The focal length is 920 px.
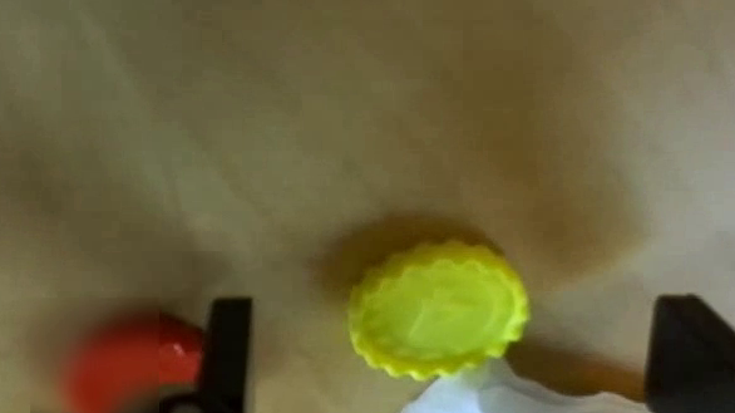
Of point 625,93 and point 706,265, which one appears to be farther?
point 706,265

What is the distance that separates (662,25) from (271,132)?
0.193 ft

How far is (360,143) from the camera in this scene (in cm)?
14.5

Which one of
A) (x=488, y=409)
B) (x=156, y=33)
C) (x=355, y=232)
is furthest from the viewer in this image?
(x=488, y=409)

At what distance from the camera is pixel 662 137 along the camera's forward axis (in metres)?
0.151

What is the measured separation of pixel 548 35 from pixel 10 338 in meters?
0.109

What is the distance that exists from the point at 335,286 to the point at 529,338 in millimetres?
42

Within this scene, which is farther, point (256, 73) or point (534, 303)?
point (534, 303)

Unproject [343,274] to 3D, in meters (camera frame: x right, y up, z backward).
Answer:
(-0.005, -0.012, -0.164)

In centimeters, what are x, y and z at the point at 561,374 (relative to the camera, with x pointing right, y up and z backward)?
(3.9, -3.4, -19.0)

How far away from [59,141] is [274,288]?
47 millimetres

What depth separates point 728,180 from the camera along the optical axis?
0.159 metres

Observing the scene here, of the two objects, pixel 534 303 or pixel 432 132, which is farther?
pixel 534 303

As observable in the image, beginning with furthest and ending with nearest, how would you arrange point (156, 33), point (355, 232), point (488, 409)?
point (488, 409)
point (355, 232)
point (156, 33)

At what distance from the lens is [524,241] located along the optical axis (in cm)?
16.3

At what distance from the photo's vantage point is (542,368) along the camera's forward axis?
7.42 inches

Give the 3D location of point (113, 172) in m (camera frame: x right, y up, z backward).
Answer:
(-0.040, 0.005, -0.143)

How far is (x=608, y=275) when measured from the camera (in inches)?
6.76

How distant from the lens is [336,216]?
0.154 m

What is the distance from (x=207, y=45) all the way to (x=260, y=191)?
28 mm

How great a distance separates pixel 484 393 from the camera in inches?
7.11

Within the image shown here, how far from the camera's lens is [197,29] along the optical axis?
128mm
